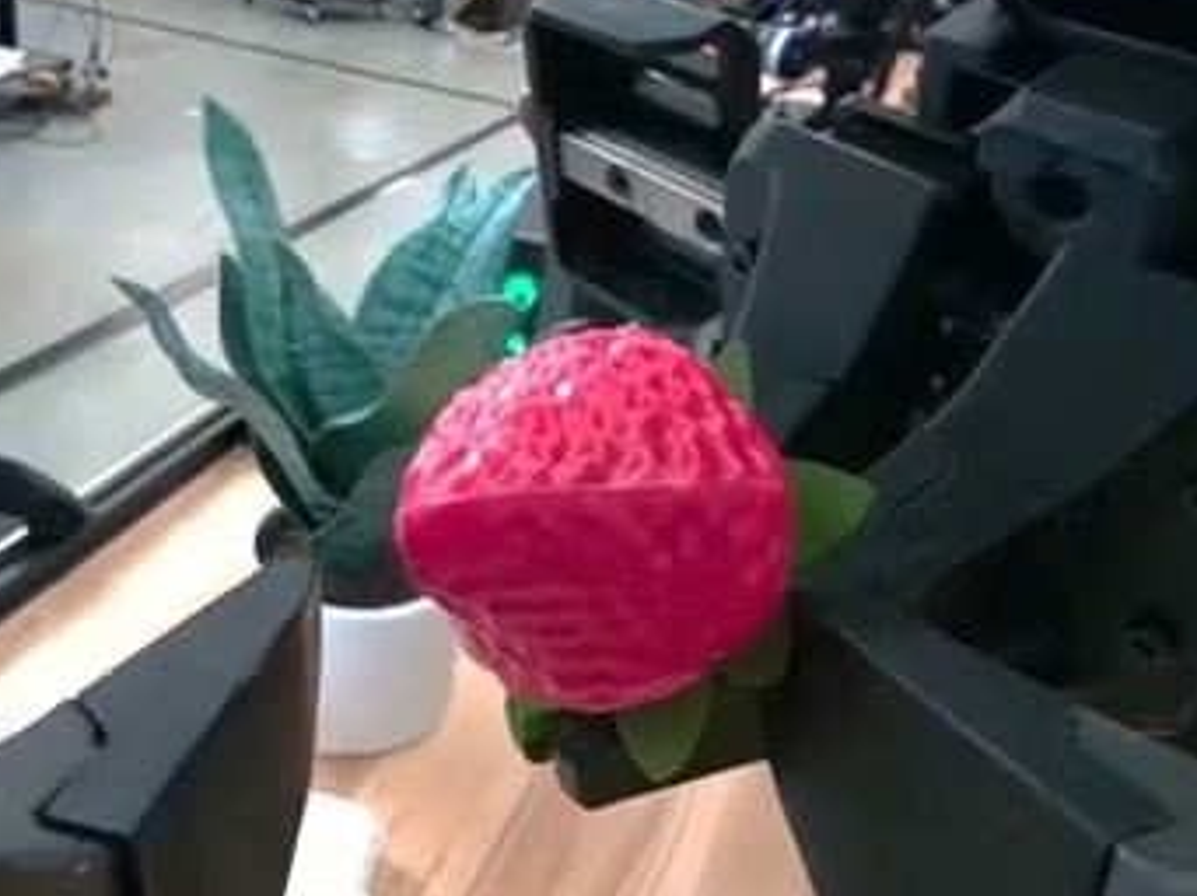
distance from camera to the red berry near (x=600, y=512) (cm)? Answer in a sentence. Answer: I'd estimate 8.7 cm.
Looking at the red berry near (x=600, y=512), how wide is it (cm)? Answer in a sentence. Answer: I'd put it at 3.0 cm.
